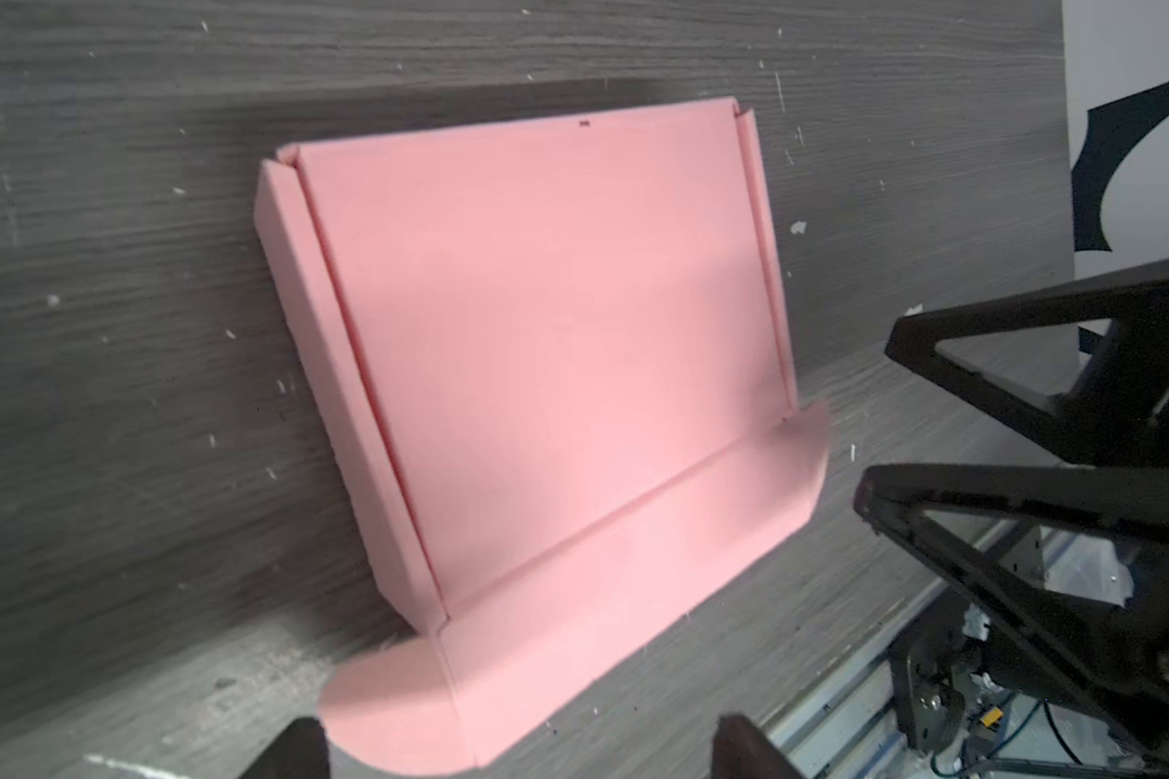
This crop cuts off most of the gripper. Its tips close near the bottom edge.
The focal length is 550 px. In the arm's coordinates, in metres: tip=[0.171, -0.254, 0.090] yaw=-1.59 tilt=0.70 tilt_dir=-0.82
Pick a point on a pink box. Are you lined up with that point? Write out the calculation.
Pink box: pixel (529, 279)
Where the gripper would land if lowered vertically: (434, 682)
Gap right in the image ≈ 0.023 m
Gap up in the image ≈ 0.086 m
Image right, in the arm's axes = (cos(yaw), sin(yaw)) = (cos(-1.59), sin(-1.59)) = (-0.019, -1.000)
Image up, in the arm's axes = (-sin(yaw), cos(yaw)) = (1.000, -0.019)
Move = gap right × image right + gap up × image up = 0.023 × (-0.019, -1.000) + 0.086 × (1.000, -0.019) = (0.086, -0.025) m
Target = tip + move = (0.171, -0.254) + (0.086, -0.025) = (0.257, -0.279) m
Distance to move = √(0.086² + (-0.025)²) = 0.090 m
Lined up (within 0.02 m)? 0.090 ≥ 0.02, so no
